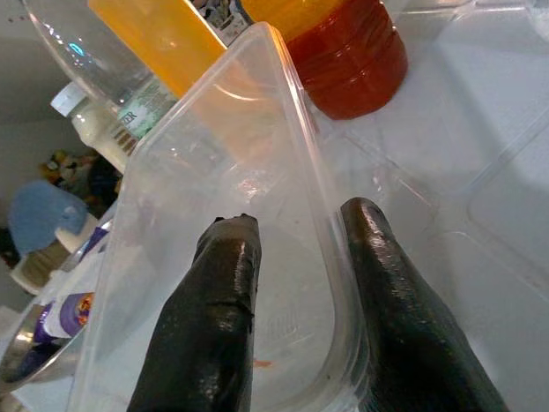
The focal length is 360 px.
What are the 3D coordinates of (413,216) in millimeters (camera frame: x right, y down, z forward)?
(54, 4, 140)

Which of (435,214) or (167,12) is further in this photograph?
(167,12)

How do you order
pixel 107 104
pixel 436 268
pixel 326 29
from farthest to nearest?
pixel 107 104
pixel 326 29
pixel 436 268

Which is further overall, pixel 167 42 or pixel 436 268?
pixel 167 42

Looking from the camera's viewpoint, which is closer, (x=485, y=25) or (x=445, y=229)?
(x=445, y=229)

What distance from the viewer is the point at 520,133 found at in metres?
0.131

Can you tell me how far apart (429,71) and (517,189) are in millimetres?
102

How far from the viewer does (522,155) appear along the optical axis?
125mm

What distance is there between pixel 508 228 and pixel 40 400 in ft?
0.929

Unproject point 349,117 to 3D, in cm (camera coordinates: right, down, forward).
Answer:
(4.4, -5.2, 21.2)

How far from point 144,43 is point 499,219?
0.203 meters

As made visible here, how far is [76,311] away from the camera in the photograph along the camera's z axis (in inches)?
8.58

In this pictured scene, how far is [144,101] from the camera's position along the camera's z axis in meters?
0.270

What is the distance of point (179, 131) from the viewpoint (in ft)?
0.724

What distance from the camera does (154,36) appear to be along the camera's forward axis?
205 mm

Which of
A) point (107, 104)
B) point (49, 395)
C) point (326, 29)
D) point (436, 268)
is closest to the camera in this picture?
point (436, 268)

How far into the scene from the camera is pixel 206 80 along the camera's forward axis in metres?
0.213

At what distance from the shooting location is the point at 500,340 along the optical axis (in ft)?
0.309

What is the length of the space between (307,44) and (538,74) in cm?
10.2

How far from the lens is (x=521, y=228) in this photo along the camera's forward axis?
0.110m

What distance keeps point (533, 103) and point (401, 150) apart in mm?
53

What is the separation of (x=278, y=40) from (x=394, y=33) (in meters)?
0.065

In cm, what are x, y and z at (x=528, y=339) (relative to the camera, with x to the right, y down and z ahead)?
(6.4, 3.4, 9.1)
